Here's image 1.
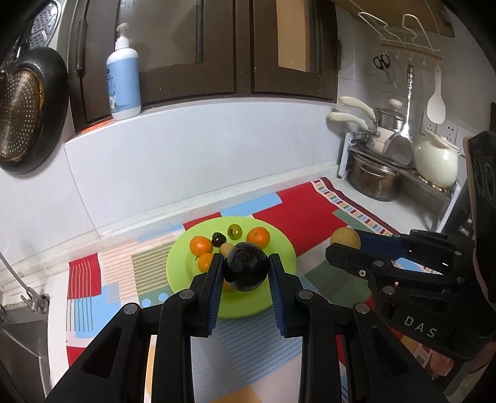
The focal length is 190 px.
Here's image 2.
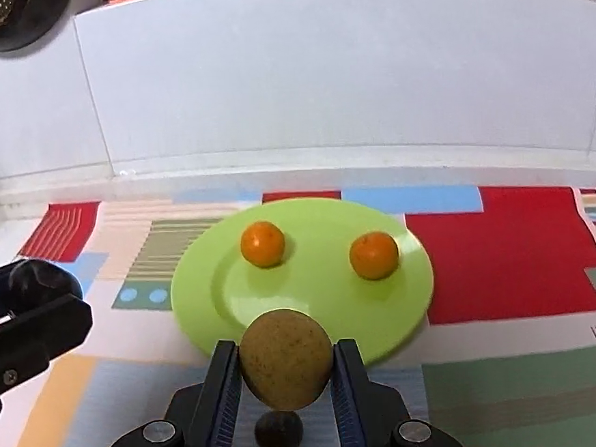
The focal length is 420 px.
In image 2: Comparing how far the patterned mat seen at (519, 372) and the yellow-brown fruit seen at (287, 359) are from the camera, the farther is the patterned mat.
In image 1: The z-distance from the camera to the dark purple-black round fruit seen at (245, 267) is 10.3cm.
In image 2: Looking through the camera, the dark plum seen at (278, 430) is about 23.1cm away.
